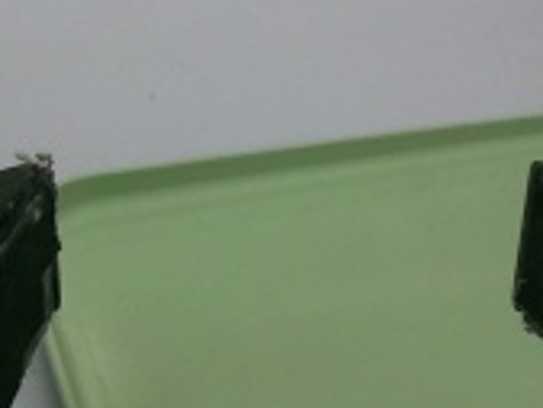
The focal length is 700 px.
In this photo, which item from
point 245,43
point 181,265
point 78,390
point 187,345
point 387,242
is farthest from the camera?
point 245,43

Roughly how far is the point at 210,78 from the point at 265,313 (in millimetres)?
157

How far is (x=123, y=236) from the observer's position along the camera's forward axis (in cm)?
25.8

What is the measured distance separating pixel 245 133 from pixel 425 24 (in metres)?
0.209

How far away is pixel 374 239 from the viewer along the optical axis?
28.8 cm

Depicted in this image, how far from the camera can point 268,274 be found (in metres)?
0.260

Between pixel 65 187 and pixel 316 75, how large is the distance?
0.581ft

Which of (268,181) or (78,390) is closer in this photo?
(78,390)

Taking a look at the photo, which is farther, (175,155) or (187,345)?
(175,155)

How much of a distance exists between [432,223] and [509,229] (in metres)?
0.037

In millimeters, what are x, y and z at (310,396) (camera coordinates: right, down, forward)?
(12, 60, 225)

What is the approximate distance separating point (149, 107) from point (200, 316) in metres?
0.127

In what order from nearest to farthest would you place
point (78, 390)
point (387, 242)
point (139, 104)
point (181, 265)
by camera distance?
point (78, 390) → point (181, 265) → point (387, 242) → point (139, 104)

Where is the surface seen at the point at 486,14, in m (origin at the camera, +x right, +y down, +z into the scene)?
(0.159, -0.141, 0.518)

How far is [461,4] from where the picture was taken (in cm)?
52.1

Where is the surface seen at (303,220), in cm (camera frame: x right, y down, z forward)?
(1.3, 0.6, 28.7)

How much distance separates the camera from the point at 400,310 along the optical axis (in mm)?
261

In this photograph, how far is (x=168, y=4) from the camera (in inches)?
16.24

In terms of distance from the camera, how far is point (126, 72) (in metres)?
0.346

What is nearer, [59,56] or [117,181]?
[117,181]

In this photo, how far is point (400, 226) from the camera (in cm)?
29.7

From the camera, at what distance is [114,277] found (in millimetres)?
242

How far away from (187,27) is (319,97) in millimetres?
91
